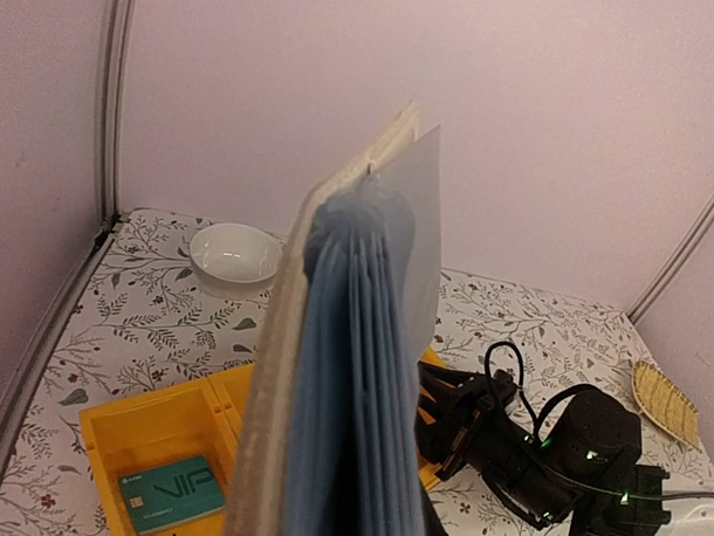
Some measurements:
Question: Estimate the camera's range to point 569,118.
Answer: Approx. 55.7 cm.

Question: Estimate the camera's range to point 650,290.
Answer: Approx. 82.5 cm.

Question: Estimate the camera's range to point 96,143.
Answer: Approx. 48.2 cm.

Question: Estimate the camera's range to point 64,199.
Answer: Approx. 43.2 cm.

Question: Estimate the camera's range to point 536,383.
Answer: Approx. 56.2 cm.

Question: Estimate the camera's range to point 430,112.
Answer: Approx. 54.4 cm.

